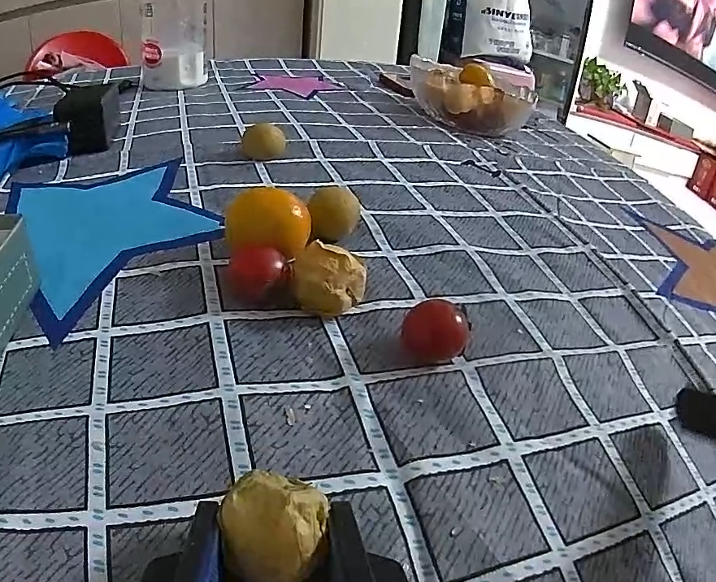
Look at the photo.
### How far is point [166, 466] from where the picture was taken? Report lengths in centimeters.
12.7 centimetres

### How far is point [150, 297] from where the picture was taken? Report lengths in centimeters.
18.8 centimetres

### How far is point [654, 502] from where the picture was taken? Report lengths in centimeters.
14.4 centimetres

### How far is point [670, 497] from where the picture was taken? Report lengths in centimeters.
14.7 centimetres

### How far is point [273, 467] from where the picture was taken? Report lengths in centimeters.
13.3 centimetres

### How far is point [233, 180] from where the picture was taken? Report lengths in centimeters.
28.5 centimetres

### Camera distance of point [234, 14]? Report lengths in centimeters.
138.6 centimetres

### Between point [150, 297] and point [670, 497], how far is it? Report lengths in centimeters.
21.6 centimetres

